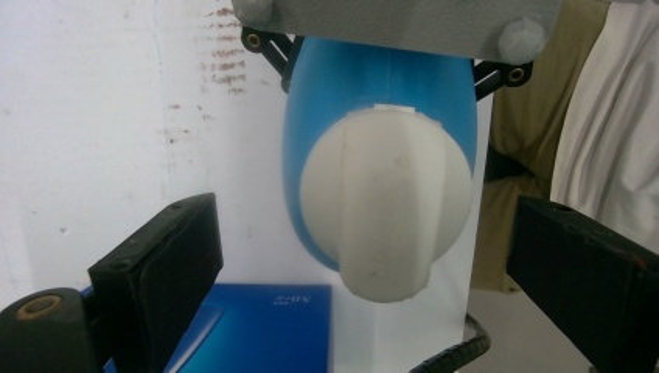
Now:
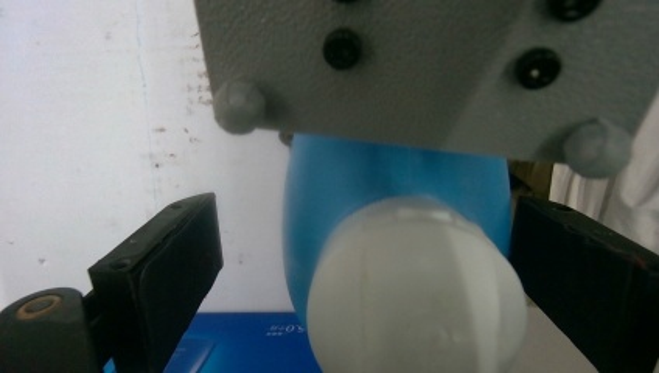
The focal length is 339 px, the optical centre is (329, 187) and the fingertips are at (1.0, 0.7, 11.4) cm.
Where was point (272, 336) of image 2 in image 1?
[279, 305]
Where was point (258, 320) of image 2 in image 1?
[265, 291]
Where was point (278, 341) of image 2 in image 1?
[285, 309]
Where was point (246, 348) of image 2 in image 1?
[253, 315]
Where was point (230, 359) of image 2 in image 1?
[238, 324]
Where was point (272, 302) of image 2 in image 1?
[278, 275]
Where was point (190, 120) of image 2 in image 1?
[203, 98]
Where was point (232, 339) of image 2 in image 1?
[240, 306]
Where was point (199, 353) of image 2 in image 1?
[209, 319]
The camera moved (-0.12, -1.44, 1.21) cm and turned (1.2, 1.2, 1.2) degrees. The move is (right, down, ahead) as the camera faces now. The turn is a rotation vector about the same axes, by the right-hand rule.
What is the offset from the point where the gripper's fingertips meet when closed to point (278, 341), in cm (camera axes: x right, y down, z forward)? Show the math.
Same point in image 1: (285, 309)
Lens distortion: small
Corrected for the turn = (285, 309) rotated by (-1.2, -1.2, -1.2) degrees = (280, 318)
Shift in y = 318 - 341 = -23 px
Pixels from centre = 318 - 187 = 131 px
Depth = (focal length * move down - pixels from centre * move ahead) / shift = (339 * (-1.44) - 131 * 1.21) / (-23) = (-488.16 - 158.51) / (-23) = -646.67 / (-23) = 28.1 cm
Right of the camera = (x - centre x) * depth / focal length = (278 - 329) * 28.1 / 339 = -4.2 cm
Down from the camera = (y - centre y) * depth / focal length = (341 - 187) * 28.1 / 339 = 12.8 cm
From the fingertips = (right, down, depth) - fingertips = (-4.2, 12.8, 28.1) - (1.0, 0.7, 11.4) = (-5.2, 12.1, 16.7) cm
Between the fingers? no
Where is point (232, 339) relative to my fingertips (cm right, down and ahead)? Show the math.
Same point in image 1: (240, 306)
Lens distortion: small
Corrected for the turn = (240, 306) rotated by (-1.2, -1.2, -1.2) degrees = (234, 317)
Shift in y = 317 - 339 = -22 px
Pixels from centre = 317 - 187 = 130 px
Depth = (focal length * move down - pixels from centre * move ahead) / shift = (339 * (-1.44) - 130 * 1.21) / (-22) = (-488.16 - 157.3) / (-22) = -645.46 / (-22) = 29.3 cm
Right of the camera ≈ -8.5 cm
Down from the camera ≈ 13.3 cm
From the fingertips = (right, down, depth) - fingertips = (-8.5, 13.3, 29.3) - (1.0, 0.7, 11.4) = (-9.5, 12.6, 17.9) cm
Between the fingers? no
